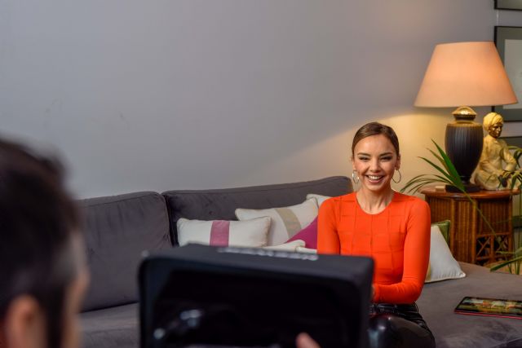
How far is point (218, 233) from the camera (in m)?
2.871
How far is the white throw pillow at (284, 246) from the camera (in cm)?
287.3
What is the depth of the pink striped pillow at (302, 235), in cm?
297.8
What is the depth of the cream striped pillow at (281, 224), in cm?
302.3
